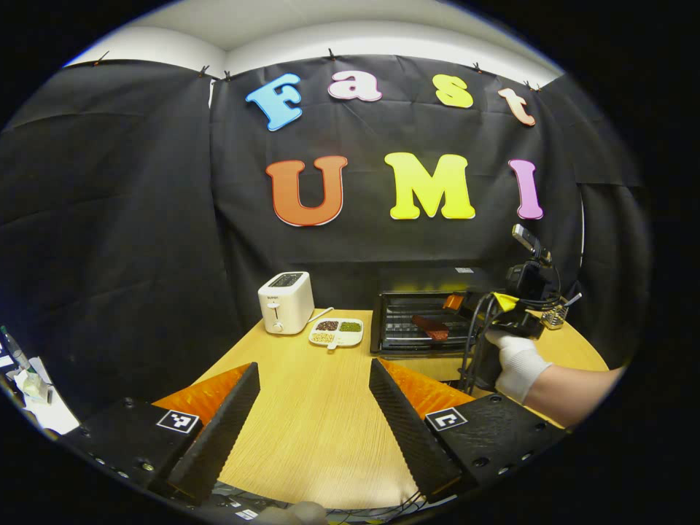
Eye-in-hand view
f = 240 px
Q1. distance camera the white toaster at pixel (286, 301)
A1. 61.2 cm

Q2. Which of the food at pixel (429, 326) and the round wooden table at pixel (303, 437) is at the greater distance from the camera?
A2. the food

Q3. The oven at pixel (421, 281) — depth?
A3. 55.8 cm

Q4. Based on this photo, what's the distance between the food at pixel (429, 326) and the oven at pixel (421, 281)?
A4. 13.6 cm

